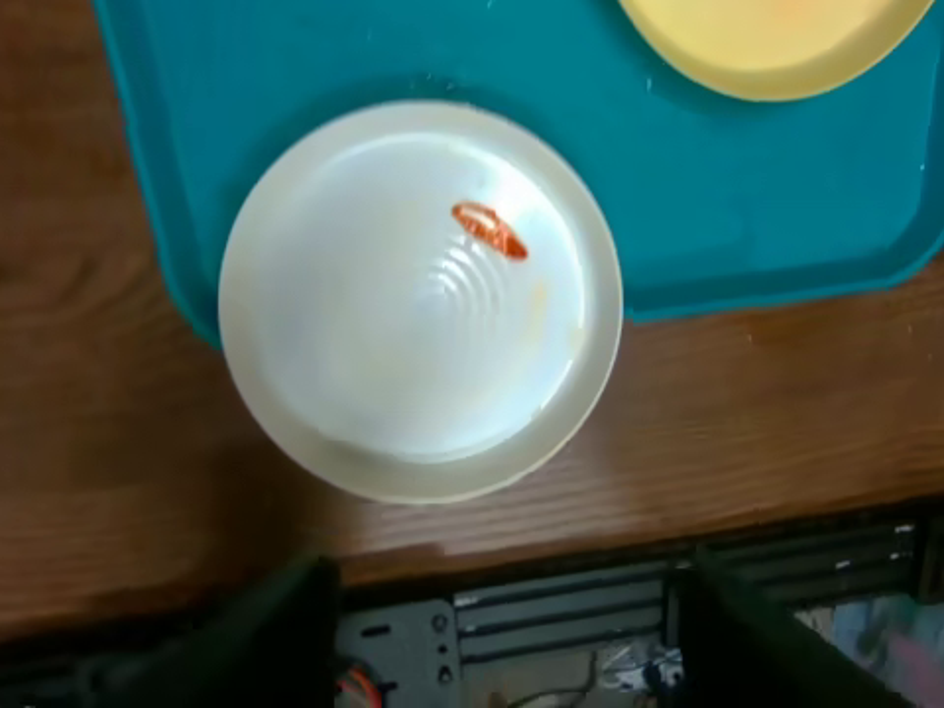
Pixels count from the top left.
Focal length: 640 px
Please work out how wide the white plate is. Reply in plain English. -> The white plate is approximately 7.4 inches in width.
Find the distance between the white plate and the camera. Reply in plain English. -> Along the camera's viewing axis, the white plate is 12.5 inches out.
